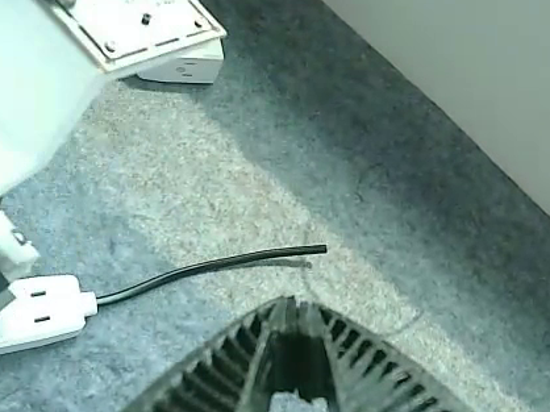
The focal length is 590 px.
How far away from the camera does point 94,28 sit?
13.9 centimetres

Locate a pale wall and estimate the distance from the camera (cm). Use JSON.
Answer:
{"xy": [540, 50], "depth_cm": 35.8}

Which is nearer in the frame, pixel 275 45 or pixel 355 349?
pixel 355 349

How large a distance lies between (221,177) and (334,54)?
13.3 centimetres

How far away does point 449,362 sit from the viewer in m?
0.361

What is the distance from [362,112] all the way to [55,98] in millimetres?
291

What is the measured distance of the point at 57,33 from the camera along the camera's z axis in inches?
5.43

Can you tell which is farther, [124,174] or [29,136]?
[124,174]

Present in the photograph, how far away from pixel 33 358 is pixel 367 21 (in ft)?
0.991

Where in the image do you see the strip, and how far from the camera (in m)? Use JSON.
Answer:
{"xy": [33, 316], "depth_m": 0.280}

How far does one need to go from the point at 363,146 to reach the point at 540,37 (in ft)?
0.430

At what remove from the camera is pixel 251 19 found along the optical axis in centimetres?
40.8

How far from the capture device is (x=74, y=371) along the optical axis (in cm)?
29.7

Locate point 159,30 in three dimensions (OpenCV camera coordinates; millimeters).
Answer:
(-28, -43, 149)

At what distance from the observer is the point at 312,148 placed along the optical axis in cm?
38.5

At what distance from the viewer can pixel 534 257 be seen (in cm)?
41.4

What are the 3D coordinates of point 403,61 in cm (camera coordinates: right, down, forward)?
(9.4, -10.7, 42.9)

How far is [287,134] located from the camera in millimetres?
383
